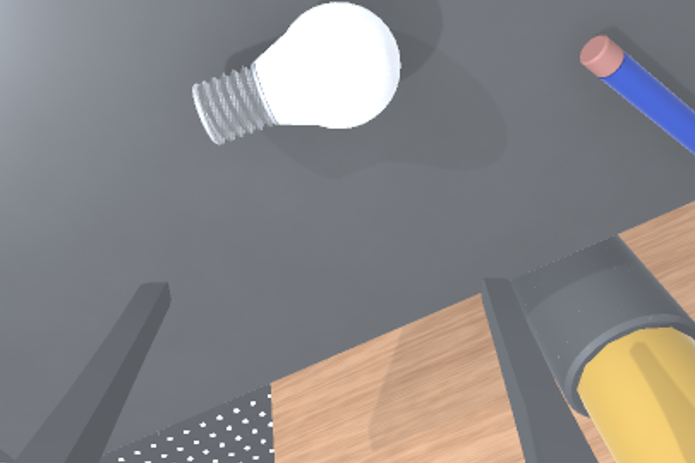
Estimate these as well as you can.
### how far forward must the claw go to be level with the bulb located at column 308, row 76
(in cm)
11.2 cm.

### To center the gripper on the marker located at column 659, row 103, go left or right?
Right.

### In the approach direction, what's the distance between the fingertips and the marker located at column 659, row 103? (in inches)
6.7 in.

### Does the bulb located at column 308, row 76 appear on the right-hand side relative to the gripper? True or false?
False.

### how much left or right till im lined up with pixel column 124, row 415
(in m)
0.130 m left.

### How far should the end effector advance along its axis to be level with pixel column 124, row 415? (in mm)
159 mm.

